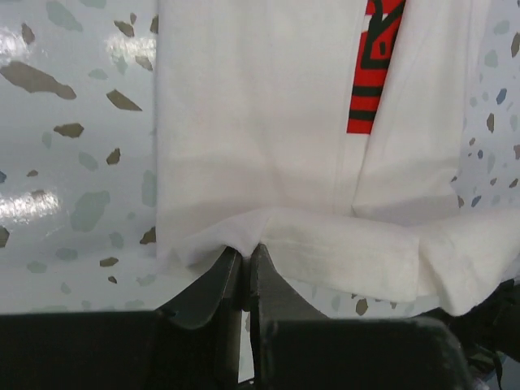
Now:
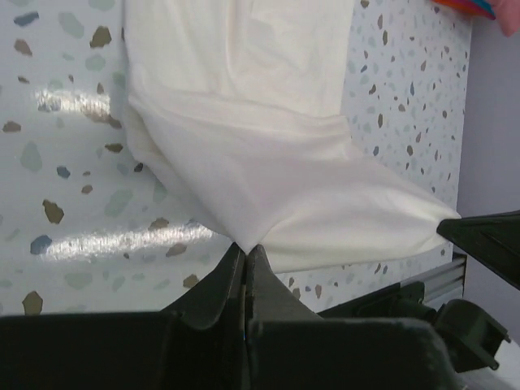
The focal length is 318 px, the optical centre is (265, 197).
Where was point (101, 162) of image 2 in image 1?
[53, 155]
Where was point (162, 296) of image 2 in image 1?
hidden
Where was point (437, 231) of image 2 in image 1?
out of view
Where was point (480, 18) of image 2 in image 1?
out of view
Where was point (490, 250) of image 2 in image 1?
moved
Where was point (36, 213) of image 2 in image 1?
out of view
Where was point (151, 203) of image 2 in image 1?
[140, 207]
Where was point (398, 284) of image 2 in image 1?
[511, 282]
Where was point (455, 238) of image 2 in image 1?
moved
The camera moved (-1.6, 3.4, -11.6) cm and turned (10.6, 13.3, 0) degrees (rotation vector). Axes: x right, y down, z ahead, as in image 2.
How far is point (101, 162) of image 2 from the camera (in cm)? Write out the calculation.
In image 1: (53, 155)
Lens distortion: small
Without the rotation = (53, 155) rotated by (-10.6, -13.3, 0) degrees = (-73, 212)
Disparity in x = -73 − 101 = -174 px
Pixels from centre = -73 − 265 = -338 px
Depth = (focal length × move right − pixels from centre × move ahead) / disparity = (318 × (-1.6) − (-338) × (-11.6)) / (-174) = (-508.8 − 3920.8) / (-174) = -4429.6 / (-174) = 25.5 cm
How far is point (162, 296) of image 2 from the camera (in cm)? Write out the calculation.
In image 1: hidden, so can't triangulate
Depth by eye ≈ 29.5 cm
